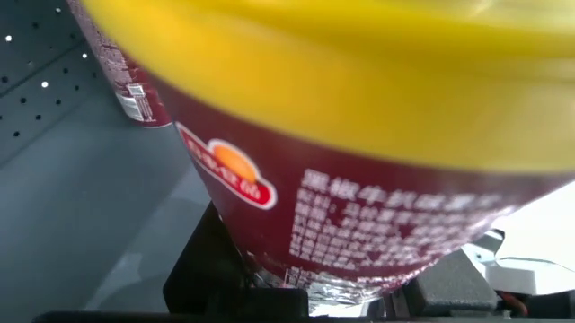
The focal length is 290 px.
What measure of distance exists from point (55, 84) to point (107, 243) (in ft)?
0.57

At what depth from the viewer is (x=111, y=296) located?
0.23 m

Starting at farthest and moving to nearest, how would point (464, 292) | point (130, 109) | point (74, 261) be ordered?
1. point (130, 109)
2. point (74, 261)
3. point (464, 292)

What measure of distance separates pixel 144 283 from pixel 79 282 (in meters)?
0.05

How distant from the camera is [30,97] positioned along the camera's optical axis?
0.28 meters

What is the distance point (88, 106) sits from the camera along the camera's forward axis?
334mm

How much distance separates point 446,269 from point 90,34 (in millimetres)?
280

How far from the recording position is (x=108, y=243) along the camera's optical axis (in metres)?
0.26

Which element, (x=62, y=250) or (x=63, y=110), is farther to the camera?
(x=63, y=110)

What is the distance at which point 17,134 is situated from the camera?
0.28 metres

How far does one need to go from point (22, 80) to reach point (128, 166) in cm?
11.7

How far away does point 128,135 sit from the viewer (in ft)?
1.06

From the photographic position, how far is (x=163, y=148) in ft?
1.05

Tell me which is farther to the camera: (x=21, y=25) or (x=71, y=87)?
(x=71, y=87)

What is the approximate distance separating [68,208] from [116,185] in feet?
0.14

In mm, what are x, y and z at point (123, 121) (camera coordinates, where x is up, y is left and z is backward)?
(49, 185, -331)

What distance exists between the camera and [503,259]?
1.364 feet

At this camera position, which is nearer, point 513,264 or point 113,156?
point 113,156

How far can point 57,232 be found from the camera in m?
0.26

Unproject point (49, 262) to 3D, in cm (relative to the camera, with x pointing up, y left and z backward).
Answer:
(-8.1, 19.7, -24.2)

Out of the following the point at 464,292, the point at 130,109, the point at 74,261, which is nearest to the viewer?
the point at 464,292

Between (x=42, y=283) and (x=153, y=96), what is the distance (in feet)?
0.61

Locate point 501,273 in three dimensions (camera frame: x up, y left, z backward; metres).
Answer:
(-0.149, -0.294, -0.404)
